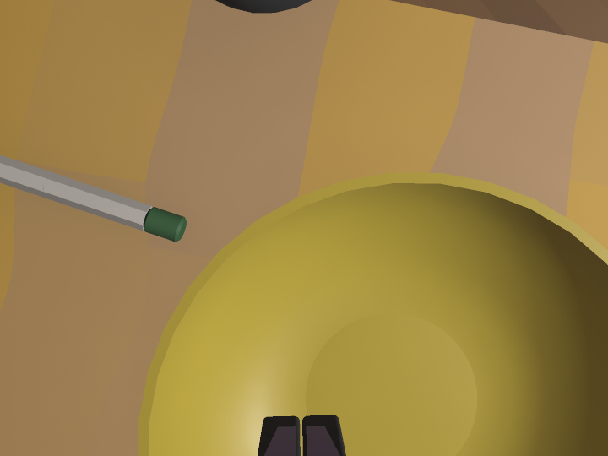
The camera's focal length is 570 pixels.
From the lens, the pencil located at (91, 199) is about 201 mm away.
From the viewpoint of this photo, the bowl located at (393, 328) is 205 mm away.
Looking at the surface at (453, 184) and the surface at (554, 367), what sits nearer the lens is the surface at (453, 184).
